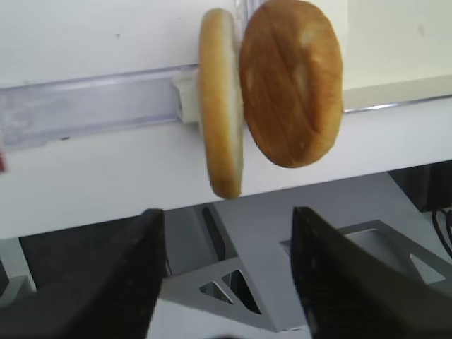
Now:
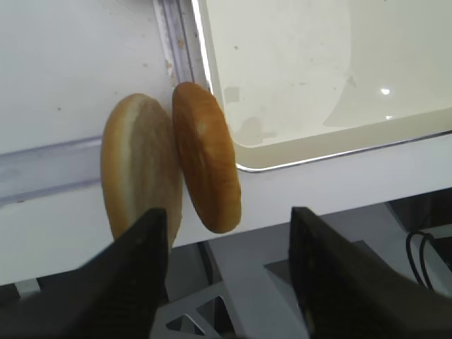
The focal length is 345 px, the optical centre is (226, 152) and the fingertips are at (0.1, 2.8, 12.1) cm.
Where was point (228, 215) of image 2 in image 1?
[325, 137]
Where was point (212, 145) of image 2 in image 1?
[321, 54]
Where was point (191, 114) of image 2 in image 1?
[293, 24]
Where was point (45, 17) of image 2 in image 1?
out of view
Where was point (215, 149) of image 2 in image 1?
[324, 58]
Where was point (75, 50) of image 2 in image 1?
out of view
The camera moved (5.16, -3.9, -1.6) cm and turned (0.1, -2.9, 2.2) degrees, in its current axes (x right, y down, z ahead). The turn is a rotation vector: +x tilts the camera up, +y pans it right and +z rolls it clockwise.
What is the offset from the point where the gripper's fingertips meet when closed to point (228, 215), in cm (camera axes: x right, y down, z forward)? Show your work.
Same point in image 1: (325, 137)
Lens distortion: small
With the camera's turn undone = (325, 137) rotated by (-0.1, 2.9, -2.2) degrees = (344, 133)
Disparity in x = 344 - 228 = 116 px
Pixels from centre = 344 - 226 = 118 px
Depth = (focal length * move right - pixels from centre * move ahead) / disparity = (345 * 5.16 - 118 * (-1.6)) / 116 = (1780.2 - (-188.8)) / 116 = 1969 / 116 = 17.0 cm
Right of the camera = (x - centre x) * depth / focal length = (228 - 226) * 17.0 / 345 = 0.1 cm
Down from the camera = (y - centre y) * depth / focal length = (215 - 152) * 17.0 / 345 = 3.1 cm
Offset = (right, down, depth) - fingertips = (0.1, 3.1, 17.0) - (0.1, 2.8, 12.1) = (0.0, 0.3, 4.9) cm
Between the fingers? no
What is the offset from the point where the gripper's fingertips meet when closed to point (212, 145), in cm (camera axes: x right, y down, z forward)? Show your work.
Same point in image 1: (321, 54)
Lens distortion: small
With the camera's turn undone = (321, 54) rotated by (-0.1, 2.9, -2.2) degrees = (336, 49)
Disparity in x = 336 - 212 = 124 px
Pixels from centre = 336 - 226 = 110 px
Depth = (focal length * move right - pixels from centre * move ahead) / disparity = (345 * 5.16 - 110 * (-1.6)) / 124 = (1780.2 - (-176)) / 124 = 1956.2 / 124 = 15.8 cm
Right of the camera = (x - centre x) * depth / focal length = (212 - 226) * 15.8 / 345 = -0.6 cm
Down from the camera = (y - centre y) * depth / focal length = (145 - 152) * 15.8 / 345 = -0.3 cm
Offset = (right, down, depth) - fingertips = (-0.6, -0.3, 15.8) - (0.1, 2.8, 12.1) = (-0.7, -3.1, 3.7) cm
Between the fingers? no
